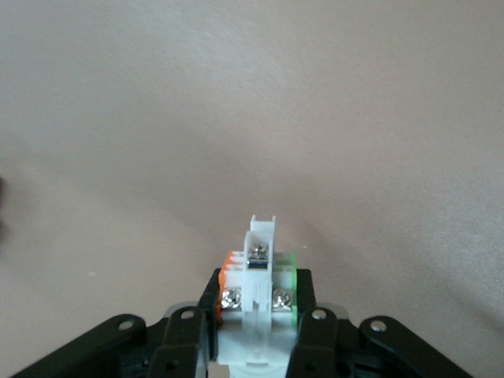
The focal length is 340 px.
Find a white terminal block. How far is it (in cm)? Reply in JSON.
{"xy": [257, 332], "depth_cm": 12.7}
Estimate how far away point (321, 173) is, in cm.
20.5
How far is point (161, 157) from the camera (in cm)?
21.7
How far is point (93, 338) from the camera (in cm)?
10.3
